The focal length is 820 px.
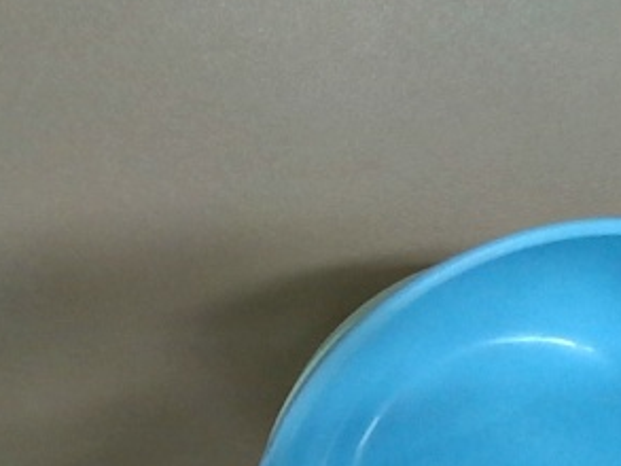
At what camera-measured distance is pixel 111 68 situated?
23.1 centimetres

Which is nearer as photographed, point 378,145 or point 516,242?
point 516,242

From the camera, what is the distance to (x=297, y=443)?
177 mm

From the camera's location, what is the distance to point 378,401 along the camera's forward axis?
18.0 centimetres

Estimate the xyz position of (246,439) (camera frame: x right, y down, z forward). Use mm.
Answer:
(-20, 64, 252)

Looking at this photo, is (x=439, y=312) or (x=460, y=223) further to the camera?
(x=460, y=223)

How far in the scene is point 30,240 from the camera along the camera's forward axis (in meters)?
0.237

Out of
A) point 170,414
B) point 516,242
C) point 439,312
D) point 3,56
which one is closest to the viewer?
point 516,242

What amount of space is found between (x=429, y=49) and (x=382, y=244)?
0.058 meters

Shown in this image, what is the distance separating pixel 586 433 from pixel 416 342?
4.3 centimetres

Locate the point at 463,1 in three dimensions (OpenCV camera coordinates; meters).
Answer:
(0.043, -0.066, 0.234)

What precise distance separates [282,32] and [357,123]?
0.109ft

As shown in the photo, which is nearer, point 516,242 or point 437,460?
point 516,242

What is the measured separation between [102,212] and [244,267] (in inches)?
1.74

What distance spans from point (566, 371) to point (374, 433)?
0.045 m

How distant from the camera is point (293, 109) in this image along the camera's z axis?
0.775 ft

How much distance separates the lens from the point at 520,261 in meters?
0.172

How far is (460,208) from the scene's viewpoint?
0.244m

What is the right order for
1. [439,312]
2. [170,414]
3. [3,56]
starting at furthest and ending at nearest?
[170,414]
[3,56]
[439,312]

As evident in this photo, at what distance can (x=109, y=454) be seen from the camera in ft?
0.820

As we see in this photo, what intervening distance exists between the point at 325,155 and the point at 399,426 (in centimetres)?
8.8

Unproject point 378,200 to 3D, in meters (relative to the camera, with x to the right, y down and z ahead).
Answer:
(0.020, -0.010, 0.242)

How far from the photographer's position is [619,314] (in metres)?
0.174
